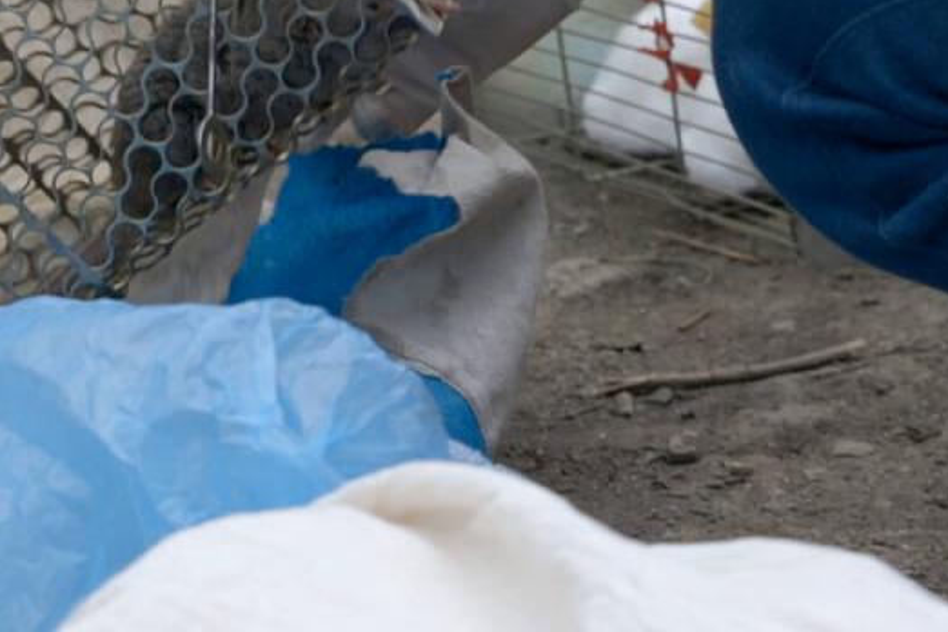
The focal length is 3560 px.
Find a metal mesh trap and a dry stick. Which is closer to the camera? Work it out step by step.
Metal mesh trap: at (166, 26), depth ≈ 132.7 cm
Dry stick: at (736, 373), depth ≈ 147.9 cm
Comparison: 132.7 < 147.9
Closer to the camera: metal mesh trap
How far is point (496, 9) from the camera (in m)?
1.406
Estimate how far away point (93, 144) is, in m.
1.330
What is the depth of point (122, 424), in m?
1.105
